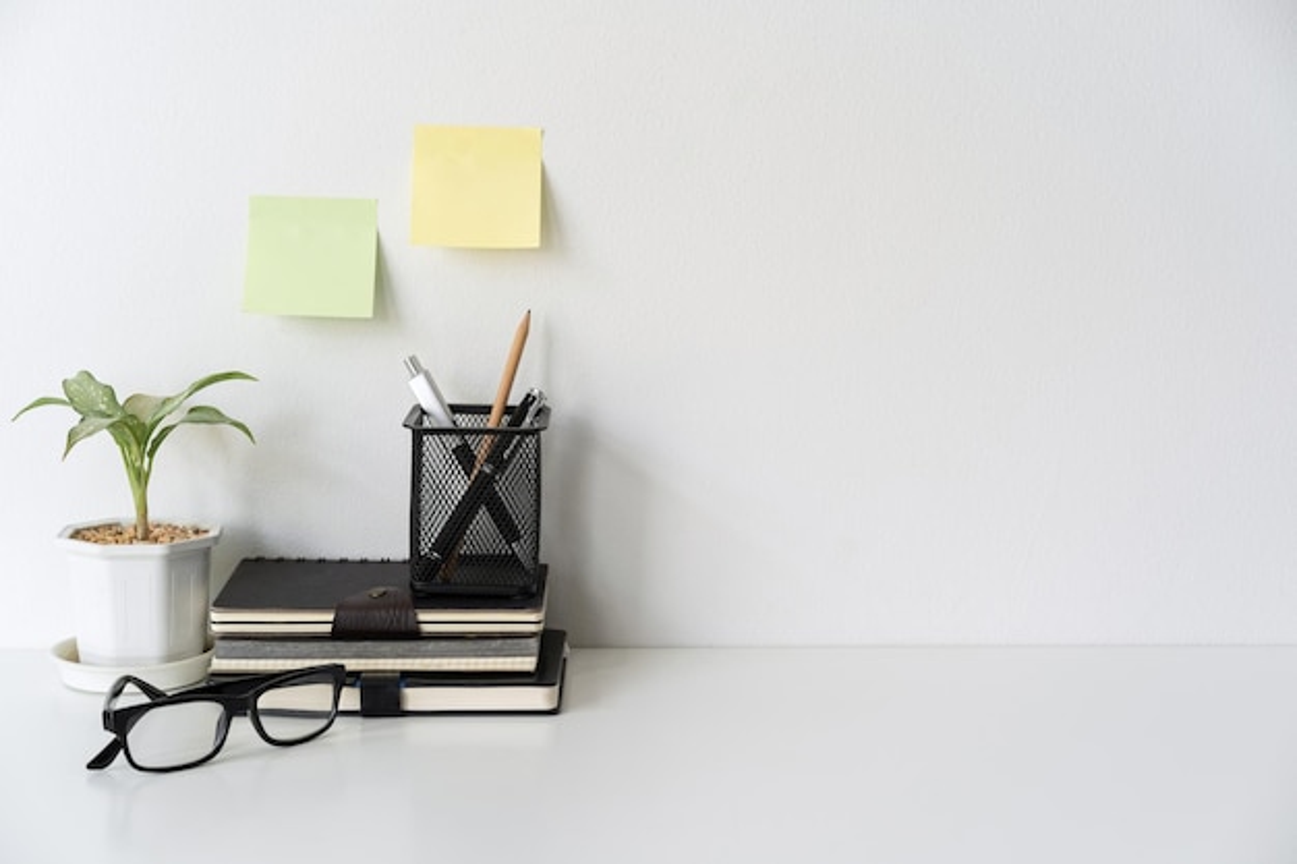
[request] Would the black mesh pen holder go between two walls 0.1 m apart? Return JSON.
[reply] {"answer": true}
[request] how long the black mesh pen holder is in meters? Return JSON.
[reply] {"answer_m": 0.107}
[request] i need the depth for the eyeglasses
Answer in meters. Return JSON.
[reply] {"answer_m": 1.143}
